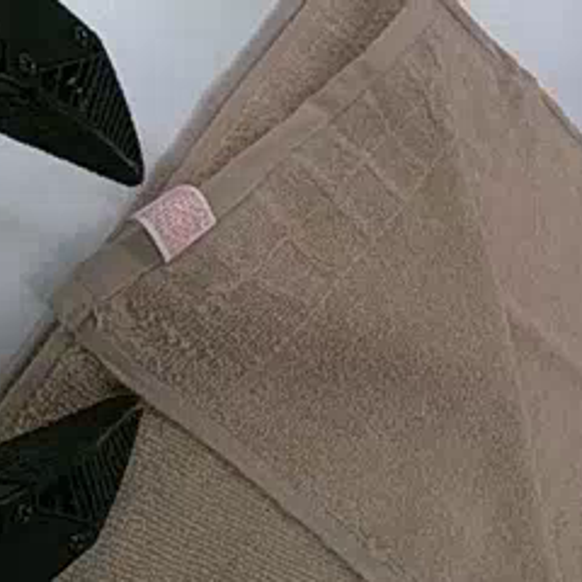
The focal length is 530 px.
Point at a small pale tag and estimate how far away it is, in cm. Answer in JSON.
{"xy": [178, 217], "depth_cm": 21.1}
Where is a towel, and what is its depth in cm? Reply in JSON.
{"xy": [372, 347], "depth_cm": 25.5}
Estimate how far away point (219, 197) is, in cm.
22.9
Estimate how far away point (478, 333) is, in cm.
29.3
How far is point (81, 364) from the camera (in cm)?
19.4
